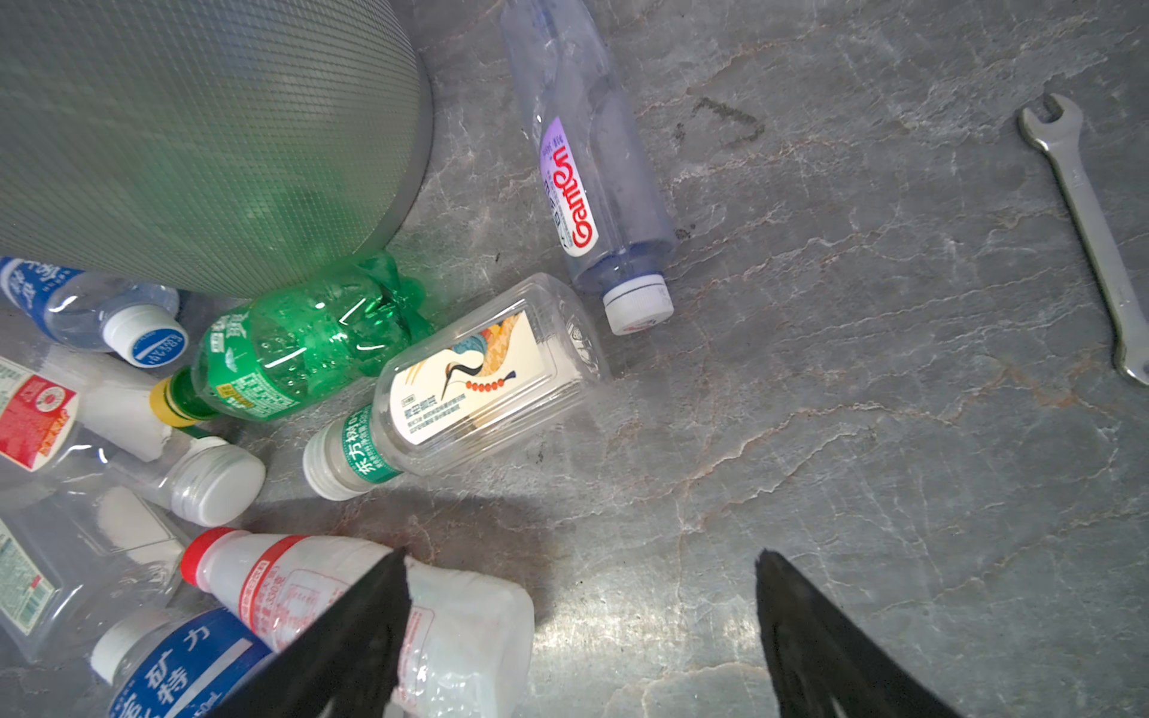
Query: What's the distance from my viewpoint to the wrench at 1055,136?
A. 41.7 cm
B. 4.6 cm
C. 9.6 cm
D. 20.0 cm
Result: D. 20.0 cm
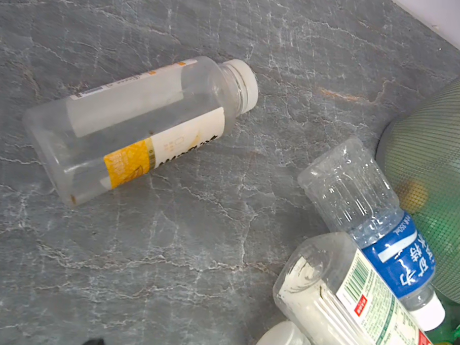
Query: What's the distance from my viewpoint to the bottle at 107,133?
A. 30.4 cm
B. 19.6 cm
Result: B. 19.6 cm
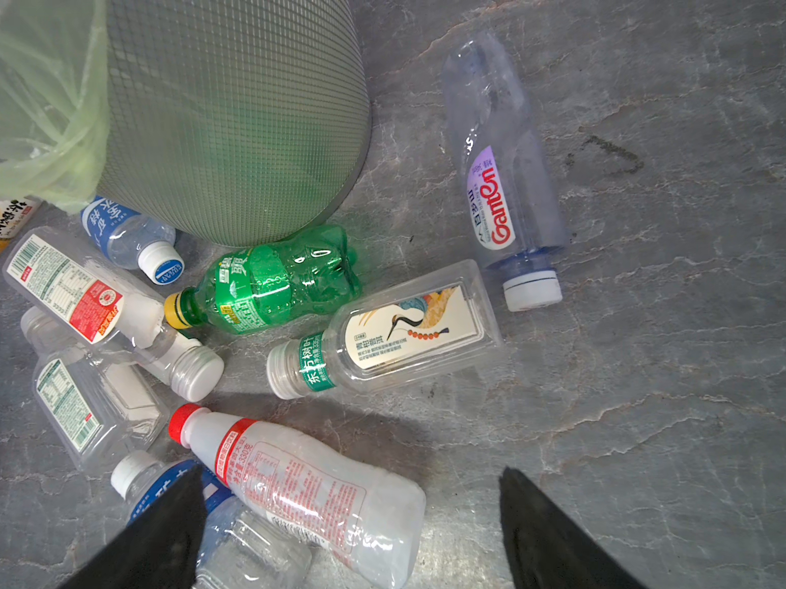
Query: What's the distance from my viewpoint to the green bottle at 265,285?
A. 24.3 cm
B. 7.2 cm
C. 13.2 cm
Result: A. 24.3 cm
